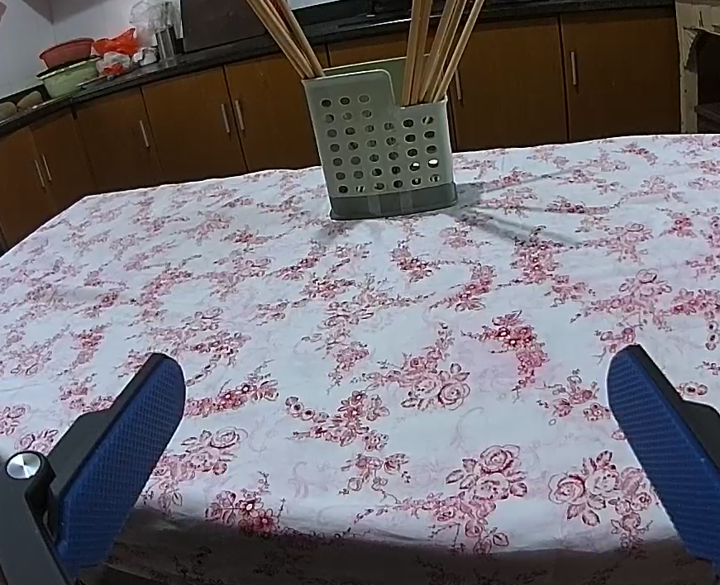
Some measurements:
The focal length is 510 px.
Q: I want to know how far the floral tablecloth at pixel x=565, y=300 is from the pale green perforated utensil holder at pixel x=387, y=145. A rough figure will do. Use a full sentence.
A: The Euclidean distance from the floral tablecloth at pixel x=565, y=300 to the pale green perforated utensil holder at pixel x=387, y=145 measures 227 mm.
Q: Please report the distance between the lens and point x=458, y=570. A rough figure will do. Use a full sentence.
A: The z-distance from the camera to point x=458, y=570 is 206 mm.
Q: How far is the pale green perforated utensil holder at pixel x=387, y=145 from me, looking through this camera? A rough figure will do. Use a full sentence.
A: The pale green perforated utensil holder at pixel x=387, y=145 sits 460 mm from the camera.
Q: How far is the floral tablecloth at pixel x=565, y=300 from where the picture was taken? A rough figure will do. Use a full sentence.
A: From the lens, the floral tablecloth at pixel x=565, y=300 is about 327 mm away.
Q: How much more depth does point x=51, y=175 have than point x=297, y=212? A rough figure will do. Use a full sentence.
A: Along the optical axis, point x=51, y=175 is offset behind point x=297, y=212 by 1174 mm.
